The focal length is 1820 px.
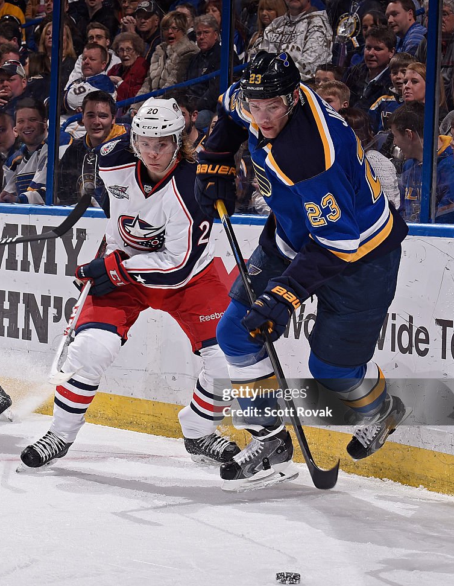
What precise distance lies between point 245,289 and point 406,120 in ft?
4.11

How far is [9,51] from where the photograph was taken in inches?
409

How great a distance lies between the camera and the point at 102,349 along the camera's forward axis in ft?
22.5

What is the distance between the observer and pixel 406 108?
23.1ft

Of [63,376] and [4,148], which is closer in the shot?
[63,376]

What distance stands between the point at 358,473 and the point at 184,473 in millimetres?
665

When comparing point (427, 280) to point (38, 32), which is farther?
point (38, 32)

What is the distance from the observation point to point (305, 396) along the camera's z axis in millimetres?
7273

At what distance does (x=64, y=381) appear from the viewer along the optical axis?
22.4 ft

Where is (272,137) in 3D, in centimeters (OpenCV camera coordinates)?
(14, -47, 549)

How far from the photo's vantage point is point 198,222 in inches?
272

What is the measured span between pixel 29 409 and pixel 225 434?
57.8 inches

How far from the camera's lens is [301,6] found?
25.5 ft

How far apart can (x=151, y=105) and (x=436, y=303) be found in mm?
1301

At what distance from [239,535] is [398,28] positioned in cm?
253

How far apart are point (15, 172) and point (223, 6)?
2166mm

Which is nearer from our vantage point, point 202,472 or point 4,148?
point 202,472

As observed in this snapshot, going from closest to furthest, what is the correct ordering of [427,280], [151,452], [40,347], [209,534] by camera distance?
[209,534], [427,280], [151,452], [40,347]

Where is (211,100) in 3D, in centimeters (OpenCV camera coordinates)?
(-7, -89, 839)

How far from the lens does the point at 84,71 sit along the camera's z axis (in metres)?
9.31

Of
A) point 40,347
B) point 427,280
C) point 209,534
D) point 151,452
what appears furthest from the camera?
point 40,347

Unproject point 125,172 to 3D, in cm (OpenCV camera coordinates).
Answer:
(-39, -46, 695)

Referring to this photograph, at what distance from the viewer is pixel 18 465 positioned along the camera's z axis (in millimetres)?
7015
